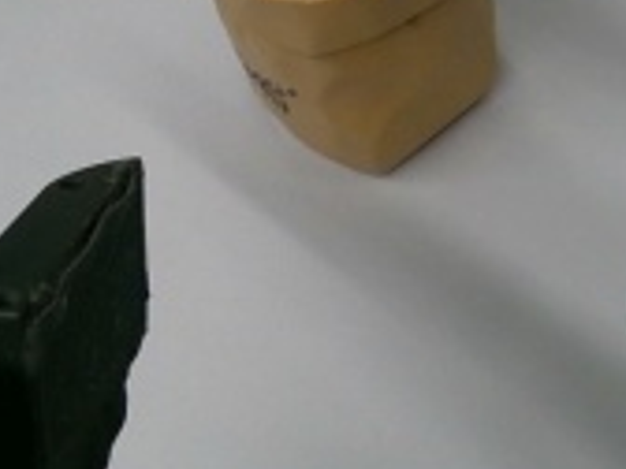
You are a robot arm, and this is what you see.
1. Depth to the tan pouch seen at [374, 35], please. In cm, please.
19.0 cm
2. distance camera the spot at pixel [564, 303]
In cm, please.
20.8 cm
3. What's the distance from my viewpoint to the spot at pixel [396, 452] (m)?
0.204 m
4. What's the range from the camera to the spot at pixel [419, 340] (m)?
0.214 m
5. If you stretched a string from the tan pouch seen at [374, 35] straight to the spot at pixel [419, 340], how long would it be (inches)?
3.1 in
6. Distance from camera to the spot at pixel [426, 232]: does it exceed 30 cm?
no
